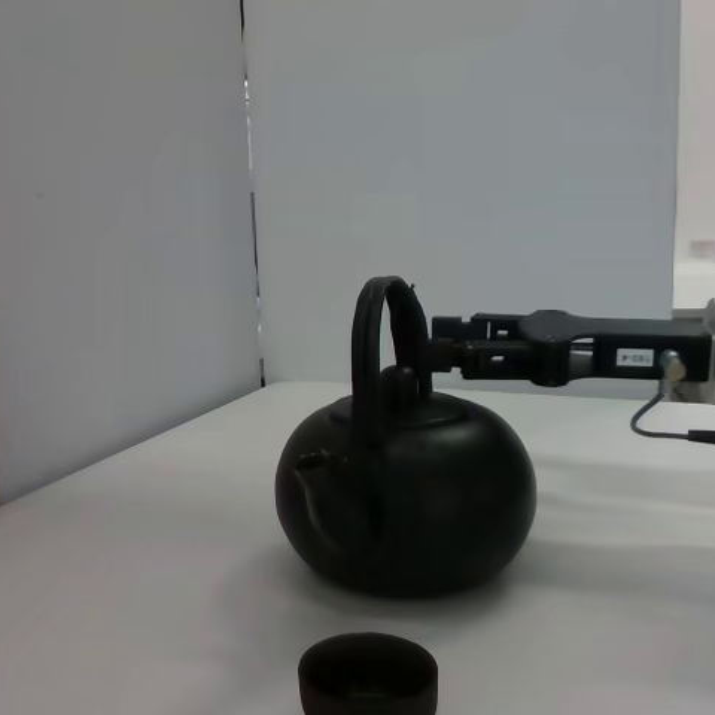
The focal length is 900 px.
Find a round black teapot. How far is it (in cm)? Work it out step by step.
Pixel: (405, 487)
Edge pixels: (324, 408), (534, 512)
Span in the image = √((534 − 324)² + (512 − 408)²) = 234 px
True span ≈ 11.5 cm
Depth = focal length × true span / span in the image = 900 × 11.5 / 234 = 44.2 cm
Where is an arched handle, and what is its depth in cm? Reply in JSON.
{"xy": [408, 321], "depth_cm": 48.7}
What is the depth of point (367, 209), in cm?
89.3
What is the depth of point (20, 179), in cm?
64.0
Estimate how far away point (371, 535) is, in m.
0.418
